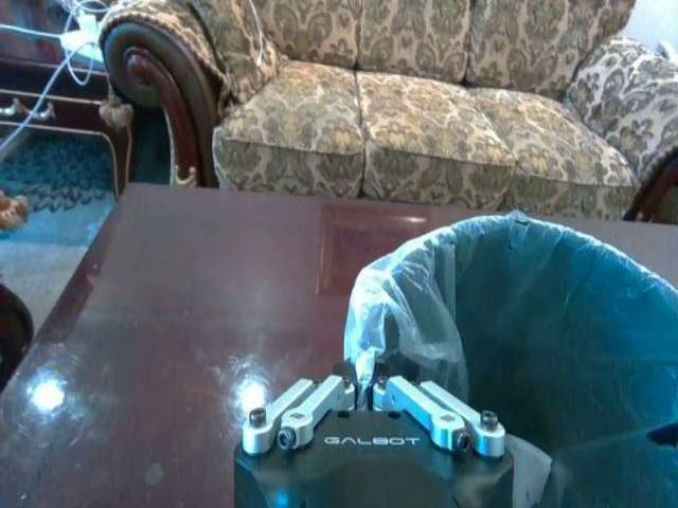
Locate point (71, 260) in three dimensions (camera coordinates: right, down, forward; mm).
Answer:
(-1045, 16, 1322)

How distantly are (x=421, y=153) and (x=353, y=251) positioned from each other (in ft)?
1.883

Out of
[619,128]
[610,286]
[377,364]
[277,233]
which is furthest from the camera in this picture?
[619,128]

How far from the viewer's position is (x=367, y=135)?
121.8 cm

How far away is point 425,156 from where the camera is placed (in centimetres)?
119.3

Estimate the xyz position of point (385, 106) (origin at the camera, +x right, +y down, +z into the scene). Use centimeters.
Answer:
(16.6, -43.6, 134.0)

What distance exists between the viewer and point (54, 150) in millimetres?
1604

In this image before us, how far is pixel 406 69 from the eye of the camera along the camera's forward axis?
1.597m

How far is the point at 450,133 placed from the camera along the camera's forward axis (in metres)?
1.244

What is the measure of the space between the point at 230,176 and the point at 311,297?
0.706 metres

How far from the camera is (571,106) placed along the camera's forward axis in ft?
5.408

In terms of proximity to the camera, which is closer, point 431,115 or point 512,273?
point 512,273

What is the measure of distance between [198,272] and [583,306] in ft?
1.953

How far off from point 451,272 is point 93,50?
1.391 meters

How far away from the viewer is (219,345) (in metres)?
0.550

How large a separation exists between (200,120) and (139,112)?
9.83 inches

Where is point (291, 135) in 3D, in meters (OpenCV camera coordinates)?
(-0.171, -0.303, 1.166)

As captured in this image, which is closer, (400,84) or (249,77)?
(249,77)

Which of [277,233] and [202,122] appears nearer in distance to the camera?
[277,233]

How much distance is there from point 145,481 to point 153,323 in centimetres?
20.5

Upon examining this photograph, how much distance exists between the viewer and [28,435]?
1.415ft

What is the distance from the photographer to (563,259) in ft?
0.903

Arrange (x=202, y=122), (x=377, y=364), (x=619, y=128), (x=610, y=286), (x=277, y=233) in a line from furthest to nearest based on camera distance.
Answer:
(x=619, y=128), (x=202, y=122), (x=277, y=233), (x=610, y=286), (x=377, y=364)
